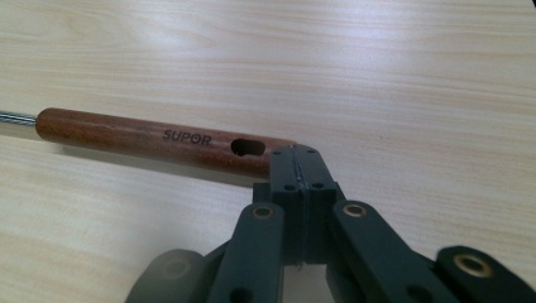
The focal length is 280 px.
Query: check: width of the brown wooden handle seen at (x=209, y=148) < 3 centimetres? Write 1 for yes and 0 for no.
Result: 1
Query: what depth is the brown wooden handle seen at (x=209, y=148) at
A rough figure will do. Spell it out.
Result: Eleven centimetres.
